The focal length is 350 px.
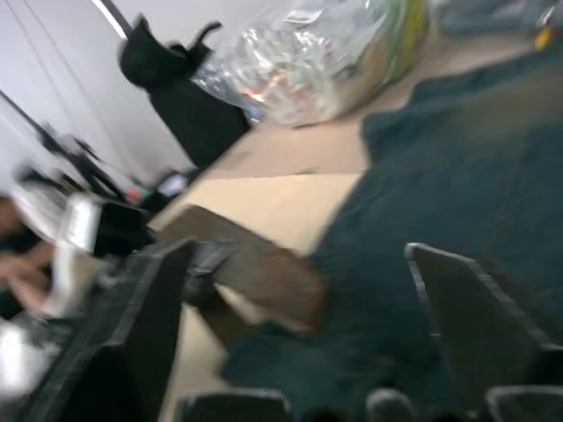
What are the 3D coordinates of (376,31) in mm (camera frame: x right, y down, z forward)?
(114, -215, 412)

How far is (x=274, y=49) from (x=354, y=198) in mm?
279

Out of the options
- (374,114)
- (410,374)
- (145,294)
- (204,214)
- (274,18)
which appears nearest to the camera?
(145,294)

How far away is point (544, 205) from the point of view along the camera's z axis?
0.699 feet

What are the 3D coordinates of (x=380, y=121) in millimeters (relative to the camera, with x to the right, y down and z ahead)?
(103, -91, 360)

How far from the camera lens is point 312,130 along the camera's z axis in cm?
57.6

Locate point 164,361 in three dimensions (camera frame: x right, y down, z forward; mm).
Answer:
(-26, 34, 76)

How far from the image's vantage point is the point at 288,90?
52.1 centimetres

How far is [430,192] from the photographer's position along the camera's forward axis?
0.284 m

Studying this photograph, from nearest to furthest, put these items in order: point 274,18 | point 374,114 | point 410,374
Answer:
point 410,374, point 374,114, point 274,18

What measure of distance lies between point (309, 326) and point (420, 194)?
0.145m

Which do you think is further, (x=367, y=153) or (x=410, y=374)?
(x=367, y=153)

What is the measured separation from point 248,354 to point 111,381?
211 mm

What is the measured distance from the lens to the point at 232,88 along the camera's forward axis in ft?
2.121

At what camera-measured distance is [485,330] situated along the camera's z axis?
0.071m

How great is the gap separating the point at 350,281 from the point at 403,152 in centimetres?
15.2

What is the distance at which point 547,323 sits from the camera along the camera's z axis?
6.1cm

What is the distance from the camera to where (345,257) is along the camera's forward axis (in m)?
0.291

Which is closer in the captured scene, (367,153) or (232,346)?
(232,346)

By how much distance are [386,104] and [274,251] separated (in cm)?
33.1

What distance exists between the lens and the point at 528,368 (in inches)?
2.37

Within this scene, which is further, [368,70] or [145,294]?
[368,70]
